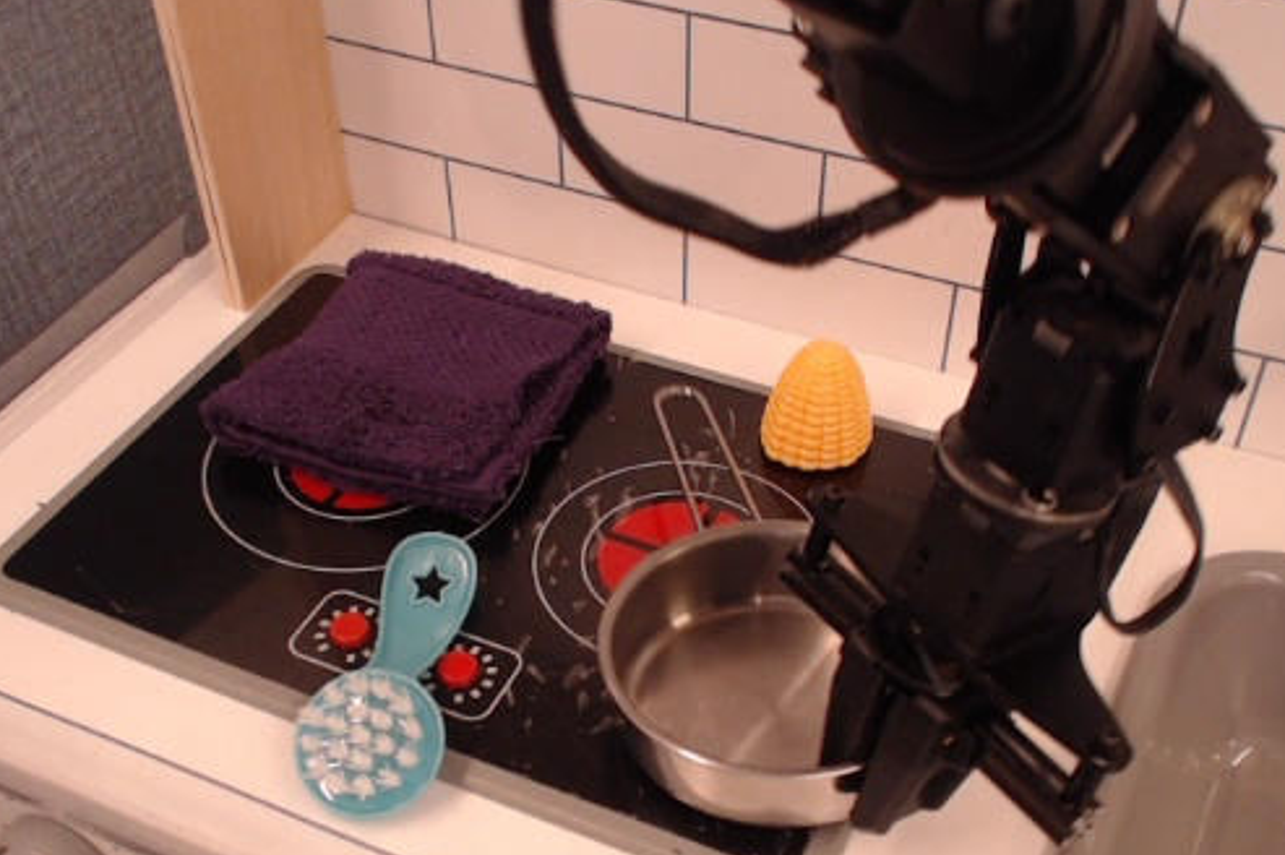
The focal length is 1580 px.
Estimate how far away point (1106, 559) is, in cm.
36.4
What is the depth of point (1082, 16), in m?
0.215
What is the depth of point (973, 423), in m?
0.337
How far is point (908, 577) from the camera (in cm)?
36.6
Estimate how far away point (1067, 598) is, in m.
0.365
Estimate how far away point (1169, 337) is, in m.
0.296
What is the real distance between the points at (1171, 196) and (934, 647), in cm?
12.4
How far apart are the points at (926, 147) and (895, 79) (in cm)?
1.1
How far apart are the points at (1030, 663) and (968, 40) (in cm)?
18.0
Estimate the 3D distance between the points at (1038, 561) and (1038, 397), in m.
0.041
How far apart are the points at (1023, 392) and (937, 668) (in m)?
0.082
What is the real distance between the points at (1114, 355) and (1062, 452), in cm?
2.2
